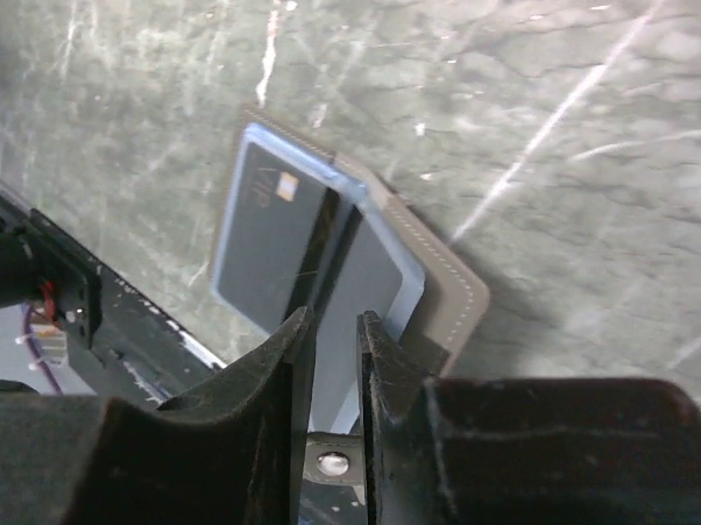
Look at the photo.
depth reading for pixel (x=349, y=389) ... 18.6 centimetres
pixel (x=582, y=312) depth (from camera) ... 15.1 centimetres
pixel (x=64, y=277) depth from viewpoint ... 36.4 centimetres
pixel (x=196, y=324) depth value ... 28.7 centimetres
distance camera to pixel (x=490, y=232) ... 16.4 centimetres
pixel (x=147, y=262) depth value ... 30.6 centimetres
pixel (x=133, y=302) distance from viewpoint ... 32.7 centimetres
